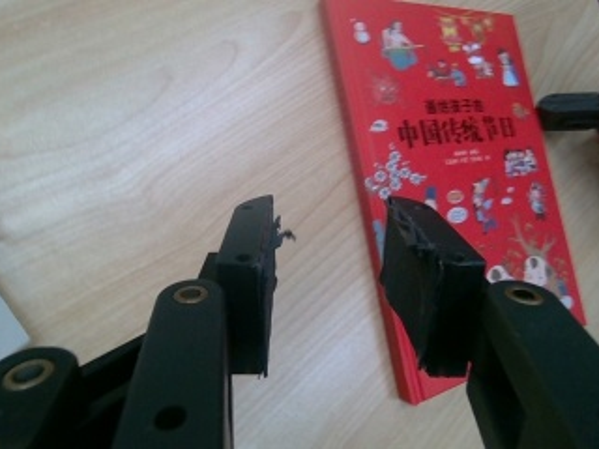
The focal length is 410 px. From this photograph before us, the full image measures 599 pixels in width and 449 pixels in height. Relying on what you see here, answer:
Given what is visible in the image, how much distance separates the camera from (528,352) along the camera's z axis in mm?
61

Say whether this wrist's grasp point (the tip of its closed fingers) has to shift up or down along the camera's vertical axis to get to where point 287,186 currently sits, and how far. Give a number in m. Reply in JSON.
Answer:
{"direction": "up", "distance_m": 0.023}

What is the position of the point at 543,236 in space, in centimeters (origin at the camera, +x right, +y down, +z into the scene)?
(17.9, 0.9, 30.1)

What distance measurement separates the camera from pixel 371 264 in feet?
0.80

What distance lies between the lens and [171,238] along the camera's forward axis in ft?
0.64

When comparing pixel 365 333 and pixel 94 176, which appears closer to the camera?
pixel 94 176

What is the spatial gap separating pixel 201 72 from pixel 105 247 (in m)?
0.10

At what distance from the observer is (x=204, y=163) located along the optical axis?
206mm

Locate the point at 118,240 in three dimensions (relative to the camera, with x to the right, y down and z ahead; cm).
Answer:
(-8.3, 0.7, 18.3)

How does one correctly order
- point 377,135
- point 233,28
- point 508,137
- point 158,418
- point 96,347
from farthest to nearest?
point 508,137
point 377,135
point 233,28
point 96,347
point 158,418

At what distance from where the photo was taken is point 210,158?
208 millimetres

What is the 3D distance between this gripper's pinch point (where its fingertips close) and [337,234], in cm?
12.4

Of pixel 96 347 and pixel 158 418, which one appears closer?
pixel 158 418

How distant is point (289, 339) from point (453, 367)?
13.7 centimetres

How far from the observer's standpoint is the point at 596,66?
1.265 feet

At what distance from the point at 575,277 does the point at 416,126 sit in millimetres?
176

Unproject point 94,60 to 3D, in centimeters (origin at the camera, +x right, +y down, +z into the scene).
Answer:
(-9.7, -7.7, 18.9)

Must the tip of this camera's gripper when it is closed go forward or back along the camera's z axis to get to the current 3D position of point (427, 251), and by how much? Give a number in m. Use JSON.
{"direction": "back", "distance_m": 0.027}

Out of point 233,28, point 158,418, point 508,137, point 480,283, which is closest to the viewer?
point 158,418

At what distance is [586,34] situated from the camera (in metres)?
0.39

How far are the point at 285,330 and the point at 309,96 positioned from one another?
134 millimetres

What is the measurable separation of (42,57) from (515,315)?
20.9 cm

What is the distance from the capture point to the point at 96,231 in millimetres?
180

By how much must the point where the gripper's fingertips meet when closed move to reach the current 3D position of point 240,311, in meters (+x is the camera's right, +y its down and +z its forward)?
(-0.019, 0.015, -0.032)

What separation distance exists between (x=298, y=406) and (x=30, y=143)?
178 mm

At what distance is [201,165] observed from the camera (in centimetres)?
20.5

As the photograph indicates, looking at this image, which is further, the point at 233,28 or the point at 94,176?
the point at 233,28
